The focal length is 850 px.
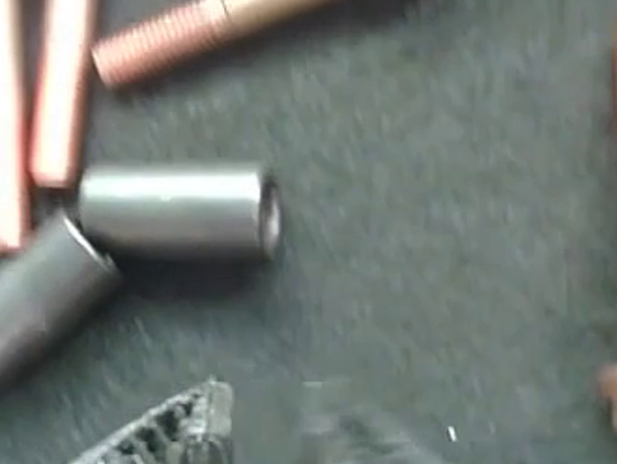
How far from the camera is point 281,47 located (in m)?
0.174

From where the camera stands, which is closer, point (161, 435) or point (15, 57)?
point (161, 435)

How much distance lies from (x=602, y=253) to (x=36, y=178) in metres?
0.111

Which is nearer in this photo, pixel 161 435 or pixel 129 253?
pixel 161 435

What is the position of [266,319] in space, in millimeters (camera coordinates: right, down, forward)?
(-8, 16, 160)

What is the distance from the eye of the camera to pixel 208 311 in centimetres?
16.2

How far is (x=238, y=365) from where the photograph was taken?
0.158 m

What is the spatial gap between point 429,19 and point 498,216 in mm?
42

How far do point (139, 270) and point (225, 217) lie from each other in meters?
0.024

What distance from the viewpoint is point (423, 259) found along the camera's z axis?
157 mm

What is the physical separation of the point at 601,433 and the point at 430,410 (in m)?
0.028

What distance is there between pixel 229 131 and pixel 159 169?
17 millimetres

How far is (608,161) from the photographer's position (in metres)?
0.155

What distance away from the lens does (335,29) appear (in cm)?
17.3

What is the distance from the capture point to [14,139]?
0.575 feet

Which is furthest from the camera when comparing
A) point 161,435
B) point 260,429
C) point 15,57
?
point 15,57

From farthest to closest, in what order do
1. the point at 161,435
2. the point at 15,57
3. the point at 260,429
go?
the point at 15,57, the point at 260,429, the point at 161,435

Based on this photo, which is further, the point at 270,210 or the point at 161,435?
the point at 270,210

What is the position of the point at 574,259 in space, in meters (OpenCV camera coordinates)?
(0.046, 0.005, 0.151)

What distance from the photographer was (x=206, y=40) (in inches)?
6.88

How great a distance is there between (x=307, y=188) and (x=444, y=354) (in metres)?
0.041

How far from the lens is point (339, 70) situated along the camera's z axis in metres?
0.170

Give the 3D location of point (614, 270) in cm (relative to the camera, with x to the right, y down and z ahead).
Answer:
(5.2, 0.7, 15.0)
